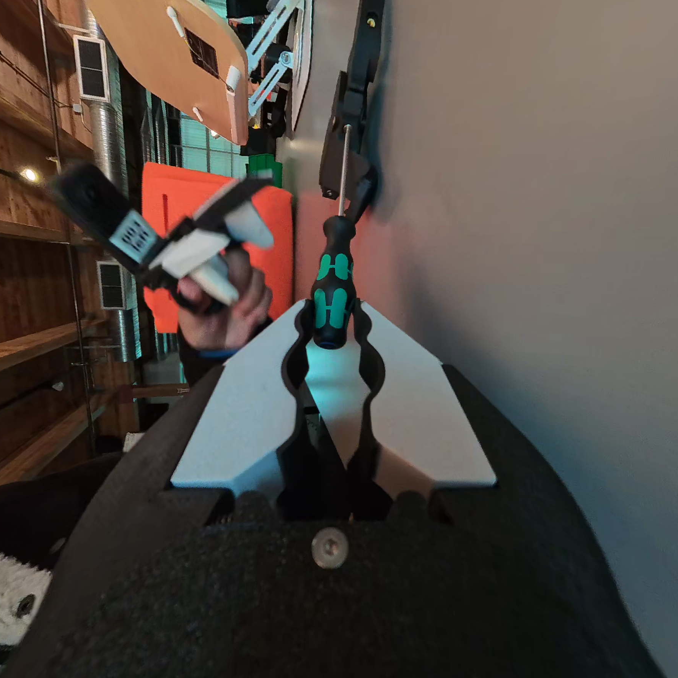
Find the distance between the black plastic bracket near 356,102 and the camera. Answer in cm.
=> 19.6 centimeters
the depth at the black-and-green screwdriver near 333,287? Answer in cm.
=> 13.6 centimeters
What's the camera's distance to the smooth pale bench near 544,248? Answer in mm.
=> 86 millimeters
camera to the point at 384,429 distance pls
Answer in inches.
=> 2.9 inches
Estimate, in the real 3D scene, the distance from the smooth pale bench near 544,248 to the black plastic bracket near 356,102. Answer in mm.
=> 173 millimeters
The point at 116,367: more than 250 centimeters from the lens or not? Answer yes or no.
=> yes
